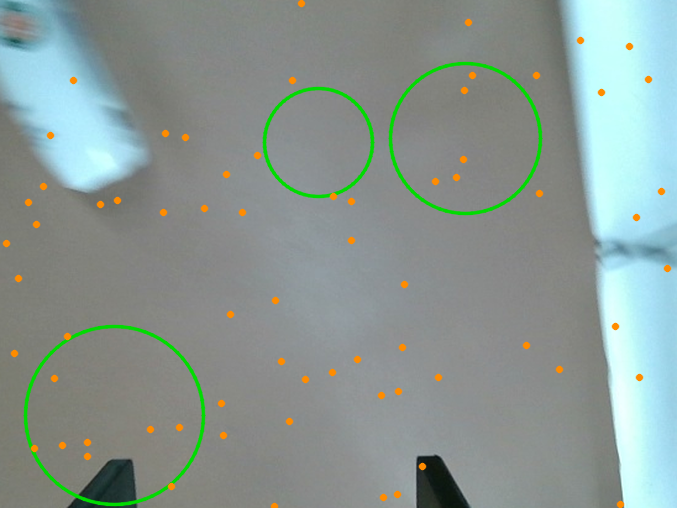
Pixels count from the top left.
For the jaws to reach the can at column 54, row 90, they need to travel 18 cm left, 19 cm up and 21 cm forward.
